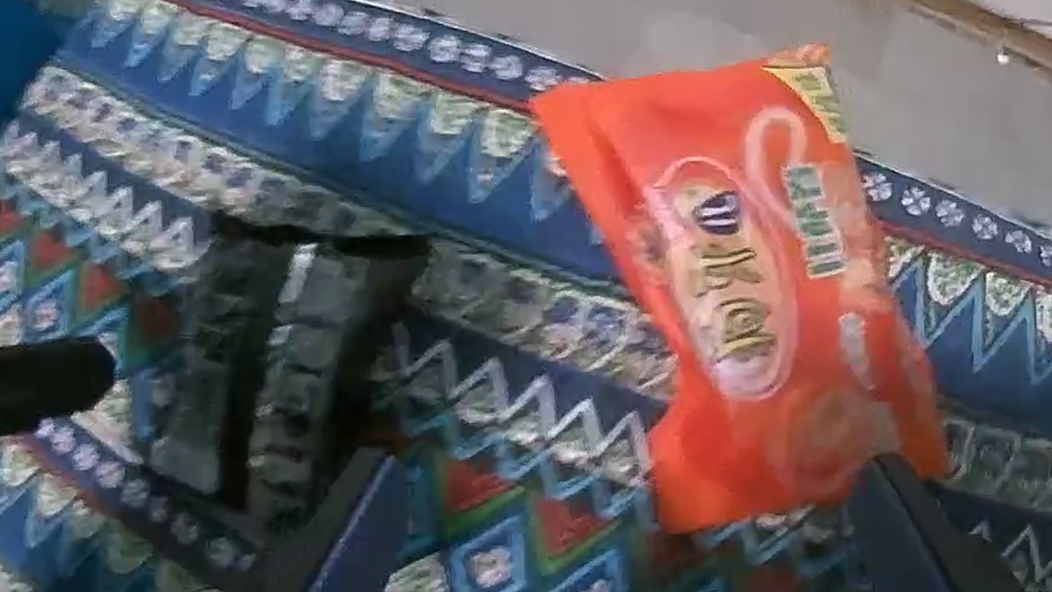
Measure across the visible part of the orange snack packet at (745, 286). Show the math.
Actual size ~ 14.0 cm
Endpoints: (679, 72), (813, 505)
Size in pixels = sqrt((813 - 679)**2 + (505 - 72)**2) = 453 px
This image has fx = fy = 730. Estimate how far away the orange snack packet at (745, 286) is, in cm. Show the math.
Distance from the camera = focal length * actual size / size in pixels = 730 * 14.0 / 453 = 22.6 cm
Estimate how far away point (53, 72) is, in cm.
26.0
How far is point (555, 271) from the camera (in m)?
0.249
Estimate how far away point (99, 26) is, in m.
0.271
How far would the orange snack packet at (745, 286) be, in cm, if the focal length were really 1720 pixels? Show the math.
Distance from the camera = focal length * actual size / size in pixels = 1720 * 14.0 / 453 = 53.2 cm
